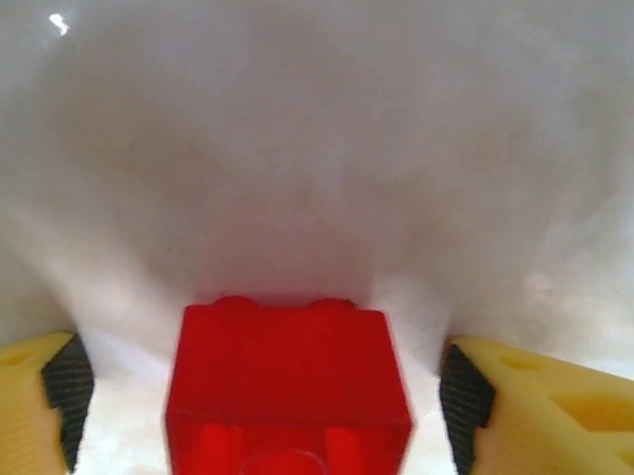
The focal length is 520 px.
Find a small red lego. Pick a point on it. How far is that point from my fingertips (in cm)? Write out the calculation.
Where the fingertips would meet: pixel (265, 358), depth ≈ 9.4 cm
Small red lego: pixel (290, 376), depth ≈ 7.1 cm
Forward = object depth - fingertip depth = 7.1 - 9.4 = -2.3 cm
Right of the fingertips ≈ 0.3 cm
Down from the fingertips ≈ -0.6 cm
Total distance = sqrt(forward^2 + right^2 + down^2) = sqrt((-2.3)^2 + 0.3^2 + (-0.6)^2) = 2.4 cm
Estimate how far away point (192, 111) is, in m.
0.068
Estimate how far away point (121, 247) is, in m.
0.079
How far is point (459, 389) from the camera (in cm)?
8.6
